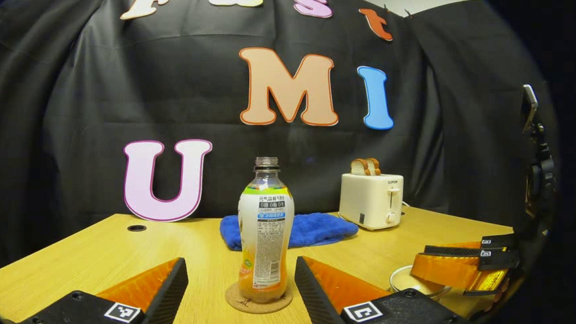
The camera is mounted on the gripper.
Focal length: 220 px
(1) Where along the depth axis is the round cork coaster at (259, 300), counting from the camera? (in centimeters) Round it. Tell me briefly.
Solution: Roughly 21 cm.
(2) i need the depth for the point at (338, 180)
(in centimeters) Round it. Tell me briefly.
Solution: Looks like 77 cm.
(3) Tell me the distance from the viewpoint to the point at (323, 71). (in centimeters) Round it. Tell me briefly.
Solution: That's 75 cm.
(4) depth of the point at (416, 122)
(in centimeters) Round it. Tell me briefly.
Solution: Around 85 cm.
